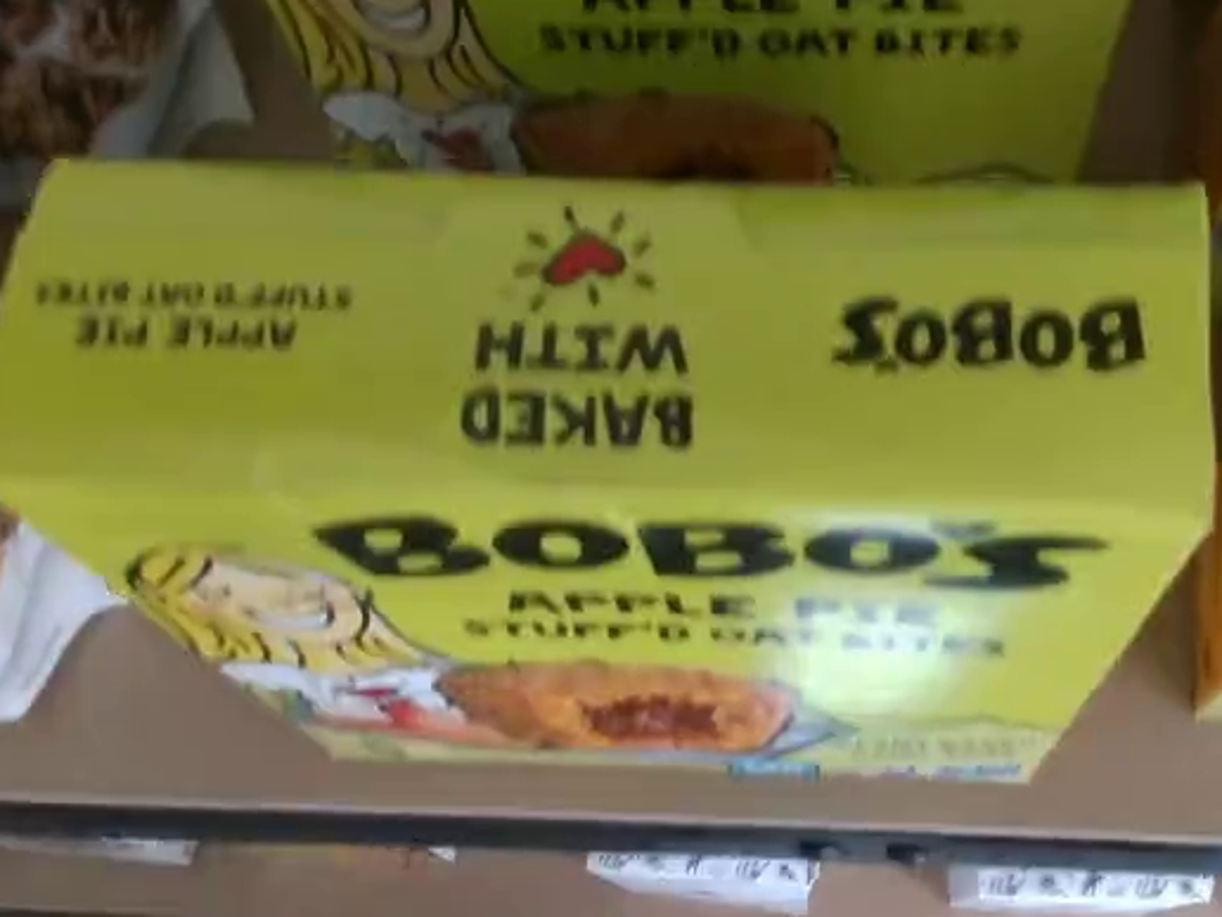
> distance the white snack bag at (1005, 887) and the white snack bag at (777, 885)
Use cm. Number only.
12.1
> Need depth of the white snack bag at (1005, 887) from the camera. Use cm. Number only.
75.9
